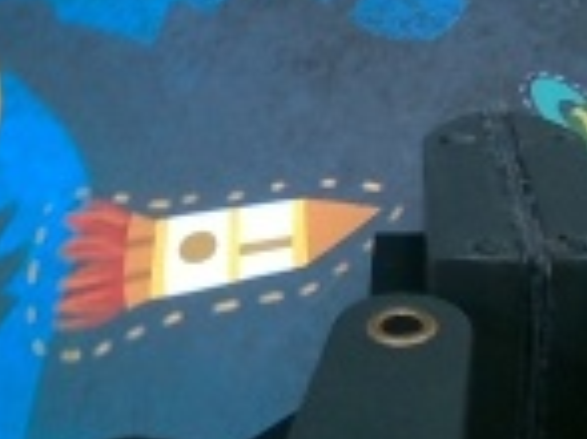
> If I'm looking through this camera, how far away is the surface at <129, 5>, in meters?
Estimated at 0.158 m.
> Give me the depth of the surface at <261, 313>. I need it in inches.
It's 4.7 in away.
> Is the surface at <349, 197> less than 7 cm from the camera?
No.
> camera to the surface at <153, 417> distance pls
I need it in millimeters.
I'd say 107 mm.
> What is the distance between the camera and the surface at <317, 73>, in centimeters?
About 14.6 cm.
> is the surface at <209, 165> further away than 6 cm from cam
Yes.
